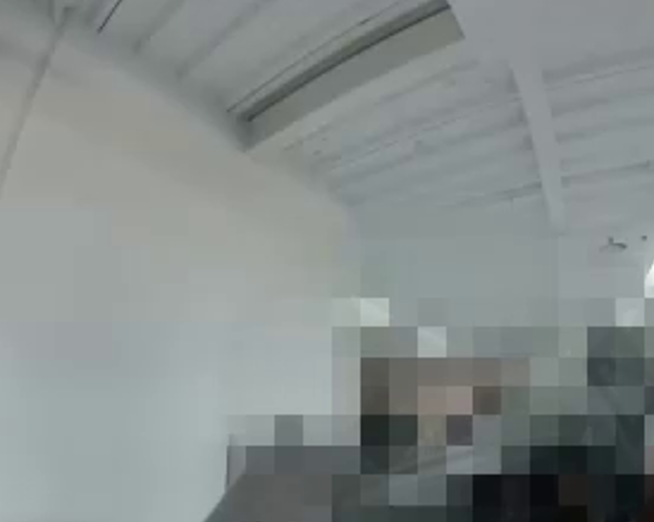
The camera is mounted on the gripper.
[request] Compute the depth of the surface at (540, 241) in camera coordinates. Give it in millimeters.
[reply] 2953 millimeters
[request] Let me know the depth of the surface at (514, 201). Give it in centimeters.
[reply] 262.9 centimeters
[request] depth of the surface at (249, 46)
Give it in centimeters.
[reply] 151.3 centimeters
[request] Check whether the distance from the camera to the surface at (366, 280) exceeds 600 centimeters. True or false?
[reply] false
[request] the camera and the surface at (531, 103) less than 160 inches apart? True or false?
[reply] true
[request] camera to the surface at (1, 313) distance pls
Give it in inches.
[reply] 30.2 inches
